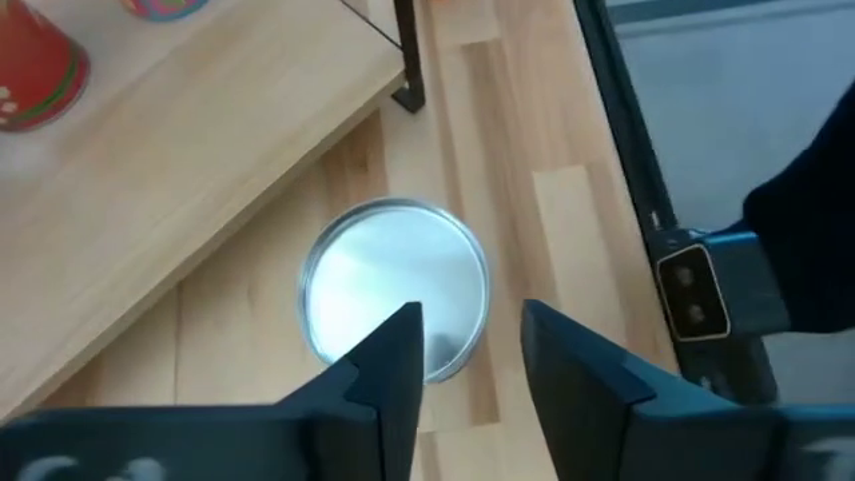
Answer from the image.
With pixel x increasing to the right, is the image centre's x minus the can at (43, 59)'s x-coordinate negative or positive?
positive

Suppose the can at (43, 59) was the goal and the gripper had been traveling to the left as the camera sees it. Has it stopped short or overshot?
stopped short

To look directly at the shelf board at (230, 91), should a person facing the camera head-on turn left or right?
right

